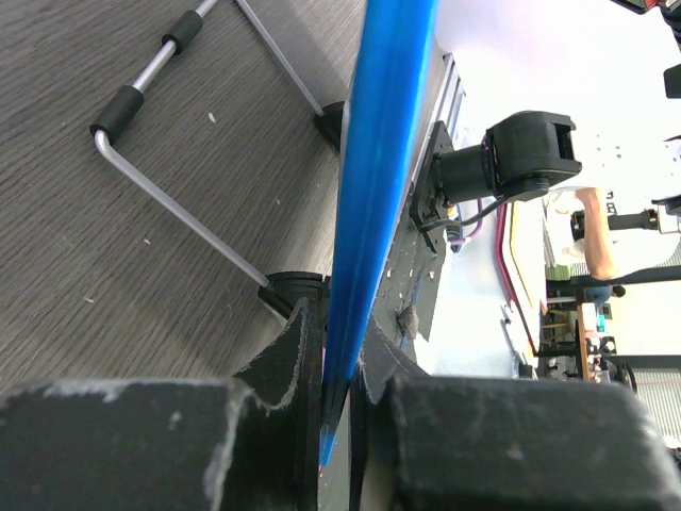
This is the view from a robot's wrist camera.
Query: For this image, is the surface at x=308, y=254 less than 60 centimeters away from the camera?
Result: yes
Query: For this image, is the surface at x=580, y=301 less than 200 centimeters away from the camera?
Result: no
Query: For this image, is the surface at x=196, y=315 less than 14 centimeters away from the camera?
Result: no
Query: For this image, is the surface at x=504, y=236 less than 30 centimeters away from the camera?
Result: no
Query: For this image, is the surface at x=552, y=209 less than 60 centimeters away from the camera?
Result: no
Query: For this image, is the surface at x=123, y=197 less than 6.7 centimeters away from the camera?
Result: no
